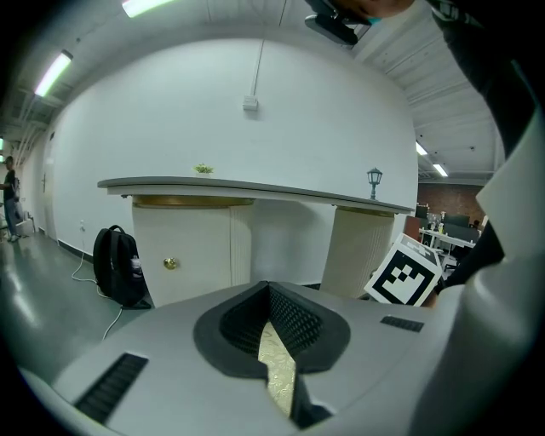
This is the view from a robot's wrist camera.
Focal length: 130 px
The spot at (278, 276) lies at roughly 35.1 in from the camera.
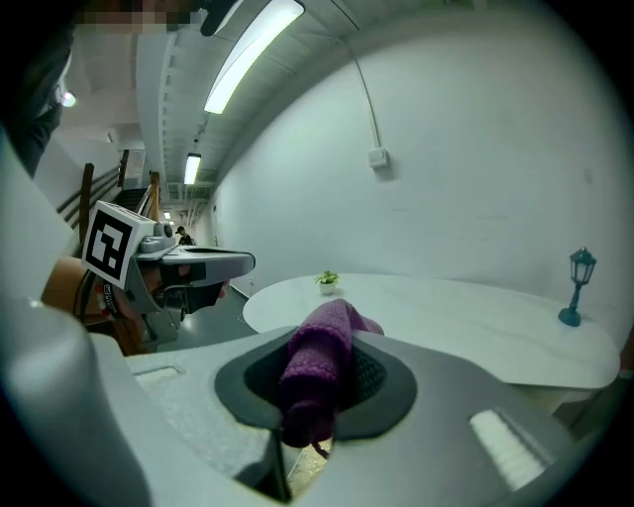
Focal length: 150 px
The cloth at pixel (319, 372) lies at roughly 2.3 in from the camera.
